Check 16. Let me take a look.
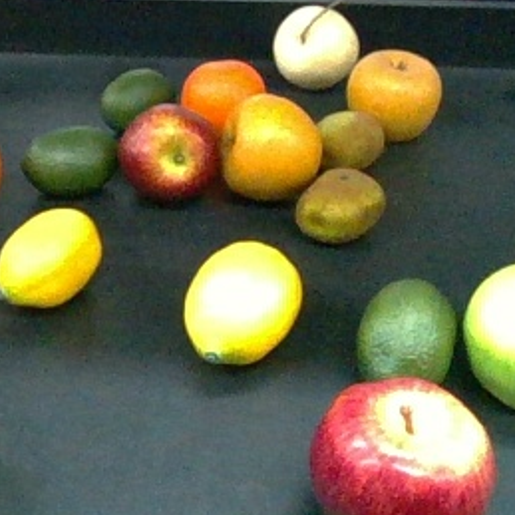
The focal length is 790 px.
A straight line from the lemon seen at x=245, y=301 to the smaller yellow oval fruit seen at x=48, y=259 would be 0.135 meters long.
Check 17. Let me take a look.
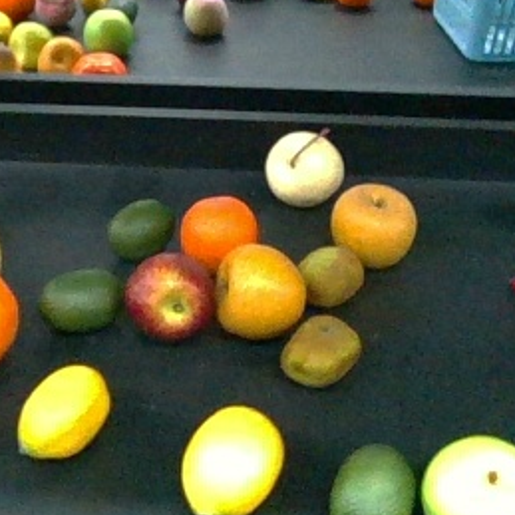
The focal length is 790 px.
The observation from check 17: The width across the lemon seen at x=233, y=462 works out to 0.085 meters.
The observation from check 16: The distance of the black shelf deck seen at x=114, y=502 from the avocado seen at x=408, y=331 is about 0.193 meters.
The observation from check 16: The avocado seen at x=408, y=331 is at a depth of 0.458 meters.
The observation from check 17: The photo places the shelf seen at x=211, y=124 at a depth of 0.975 meters.
